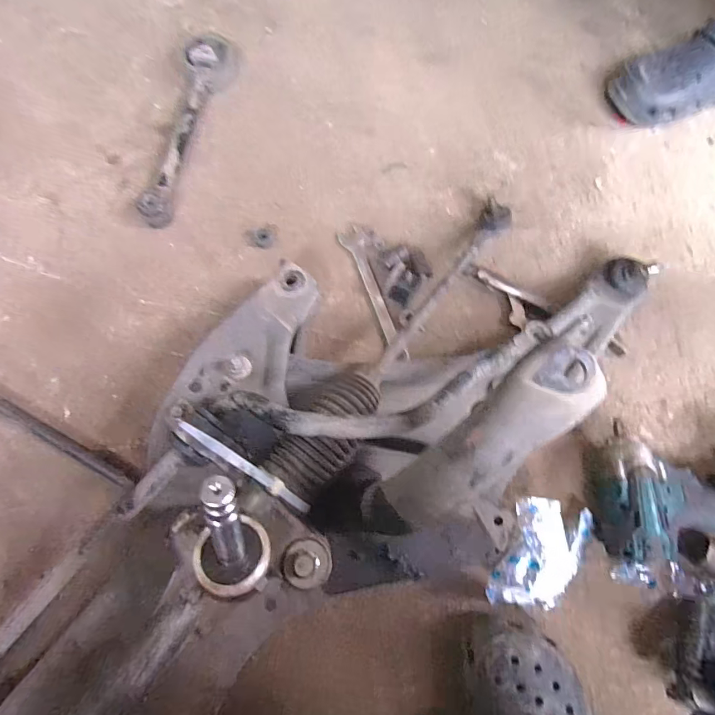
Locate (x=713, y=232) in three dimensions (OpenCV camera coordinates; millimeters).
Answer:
(501, -176, 618)

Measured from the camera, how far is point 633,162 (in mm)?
648

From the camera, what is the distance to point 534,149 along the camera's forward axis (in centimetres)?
64.5

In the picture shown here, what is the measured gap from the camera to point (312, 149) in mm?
624

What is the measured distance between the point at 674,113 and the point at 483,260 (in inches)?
15.33

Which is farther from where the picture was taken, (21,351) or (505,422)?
(21,351)

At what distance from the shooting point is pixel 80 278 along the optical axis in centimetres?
55.6

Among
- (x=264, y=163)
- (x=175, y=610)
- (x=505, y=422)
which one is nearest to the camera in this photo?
(x=505, y=422)

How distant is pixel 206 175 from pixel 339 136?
0.651 feet

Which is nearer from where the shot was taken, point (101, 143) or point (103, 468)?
point (103, 468)

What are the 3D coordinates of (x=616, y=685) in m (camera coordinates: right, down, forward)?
(0.264, 0.333, 0.447)

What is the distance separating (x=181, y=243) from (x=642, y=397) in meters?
0.615

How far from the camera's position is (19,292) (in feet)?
1.783

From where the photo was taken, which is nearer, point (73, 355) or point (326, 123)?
point (73, 355)

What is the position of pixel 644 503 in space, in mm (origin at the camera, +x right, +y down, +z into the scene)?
(290, 148, 445)

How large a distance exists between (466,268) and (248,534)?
15.92 inches

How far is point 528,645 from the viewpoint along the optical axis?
0.414 metres

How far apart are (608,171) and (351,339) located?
462 mm

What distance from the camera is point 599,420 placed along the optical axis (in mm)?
537

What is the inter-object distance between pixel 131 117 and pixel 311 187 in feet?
0.921

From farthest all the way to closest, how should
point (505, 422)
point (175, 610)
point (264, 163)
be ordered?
point (264, 163)
point (175, 610)
point (505, 422)

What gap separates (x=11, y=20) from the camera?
2.137 feet

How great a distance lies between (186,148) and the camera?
59.6 cm
